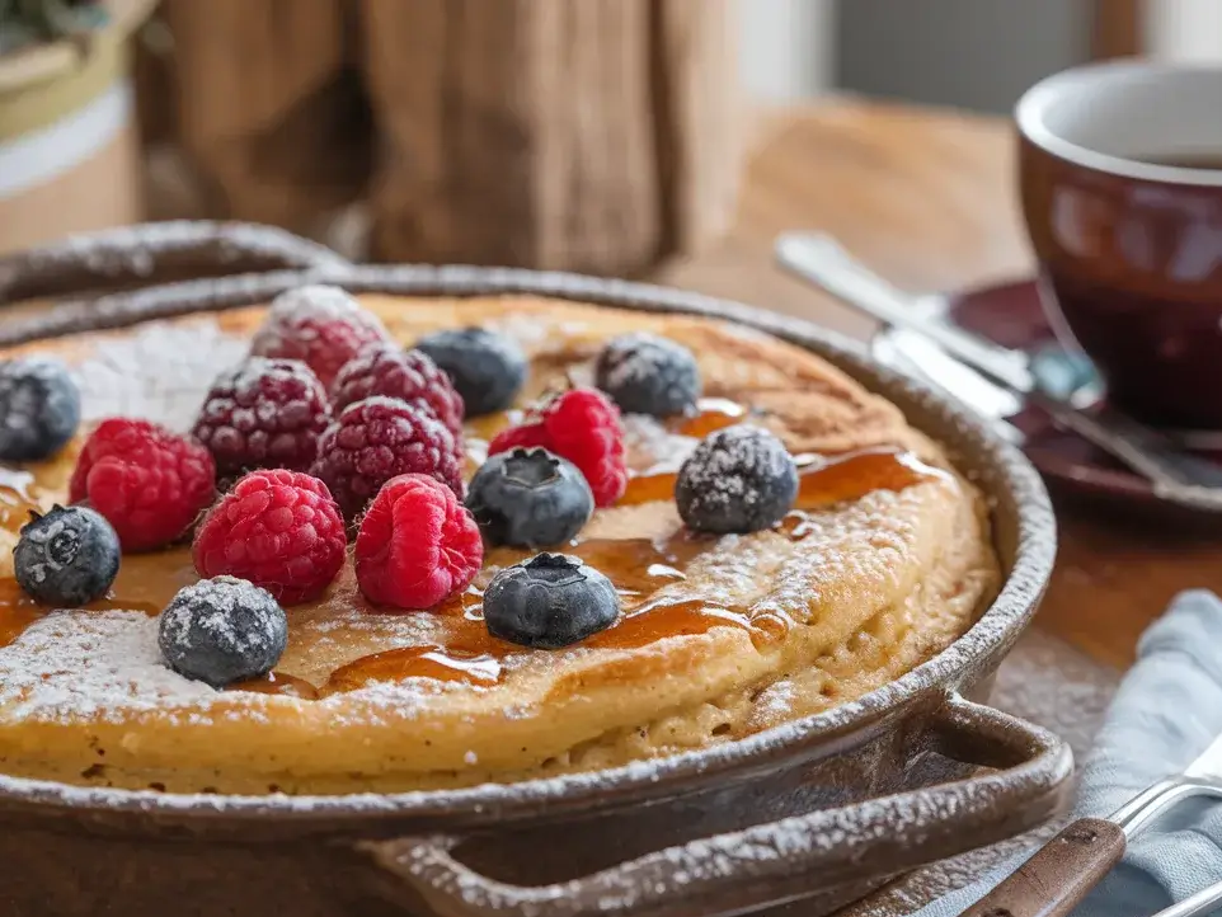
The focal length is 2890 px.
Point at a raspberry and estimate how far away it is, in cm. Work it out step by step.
Pixel: (275, 536)
Opposite edges: (198, 532), (346, 539)
Apparent size = sqrt((346 - 198)**2 + (539 - 532)**2) = 148 px
Real size ~ 2.3 cm
Distance = focal length * real size / apparent size = 2890 * 2.3 / 148 = 44.9 cm
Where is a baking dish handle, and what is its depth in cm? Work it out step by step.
Pixel: (760, 851)
Opposite edges: (442, 915), (1071, 769)
Apparent size = sqrt((1071 - 442)**2 + (915 - 769)**2) = 646 px
Real size ~ 9.1 cm
Distance = focal length * real size / apparent size = 2890 * 9.1 / 646 = 40.7 cm
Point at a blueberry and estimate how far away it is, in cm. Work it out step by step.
Pixel: (549, 602)
Opposite edges: (484, 607), (615, 597)
Apparent size = sqrt((615 - 484)**2 + (607 - 597)**2) = 131 px
Real size ~ 2.0 cm
Distance = focal length * real size / apparent size = 2890 * 2.0 / 131 = 44.1 cm
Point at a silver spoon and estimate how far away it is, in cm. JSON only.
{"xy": [1018, 379], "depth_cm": 62.1}
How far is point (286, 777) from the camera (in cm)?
43.4
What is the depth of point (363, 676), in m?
0.442
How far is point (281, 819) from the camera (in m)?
0.407
